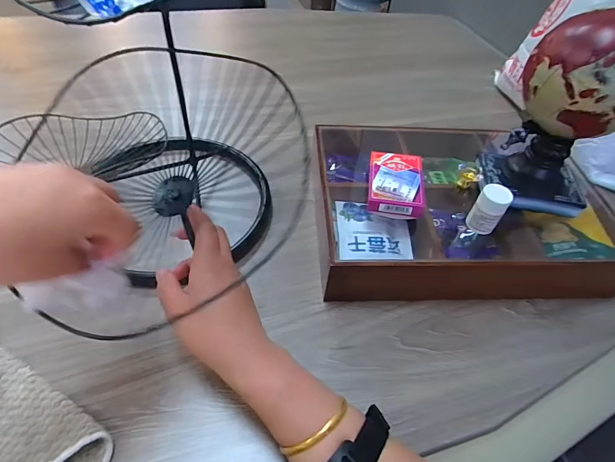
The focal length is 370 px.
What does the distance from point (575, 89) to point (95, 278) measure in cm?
40.5

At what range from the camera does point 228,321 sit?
0.295m

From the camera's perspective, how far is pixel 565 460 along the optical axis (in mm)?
1065

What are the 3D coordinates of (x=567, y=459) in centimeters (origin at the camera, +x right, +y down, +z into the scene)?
(73.0, 64.0, 104.8)

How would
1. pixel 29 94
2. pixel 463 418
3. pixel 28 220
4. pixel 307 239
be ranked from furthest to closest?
pixel 29 94 → pixel 307 239 → pixel 463 418 → pixel 28 220

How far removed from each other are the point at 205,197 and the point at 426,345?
318mm

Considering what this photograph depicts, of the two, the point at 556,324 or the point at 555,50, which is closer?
the point at 555,50

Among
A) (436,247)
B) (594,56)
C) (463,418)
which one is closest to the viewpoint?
(594,56)

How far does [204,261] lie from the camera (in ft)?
1.044

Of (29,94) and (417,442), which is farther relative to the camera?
(29,94)

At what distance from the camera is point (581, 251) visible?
1.422 feet

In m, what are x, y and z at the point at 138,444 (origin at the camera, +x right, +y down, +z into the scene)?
(-0.144, 0.183, 0.320)

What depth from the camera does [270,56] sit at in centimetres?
78.9

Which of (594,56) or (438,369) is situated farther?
(438,369)

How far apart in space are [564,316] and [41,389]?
1.768 feet

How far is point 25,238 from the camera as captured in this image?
0.185 meters

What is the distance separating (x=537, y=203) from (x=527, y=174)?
1.37 inches

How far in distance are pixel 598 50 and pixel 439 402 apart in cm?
33.1

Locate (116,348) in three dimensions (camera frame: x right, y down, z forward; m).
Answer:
(-0.187, 0.115, 0.366)

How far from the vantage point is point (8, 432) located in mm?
313

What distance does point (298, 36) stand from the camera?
0.896 metres

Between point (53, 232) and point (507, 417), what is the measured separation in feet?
1.343

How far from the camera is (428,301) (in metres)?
0.435
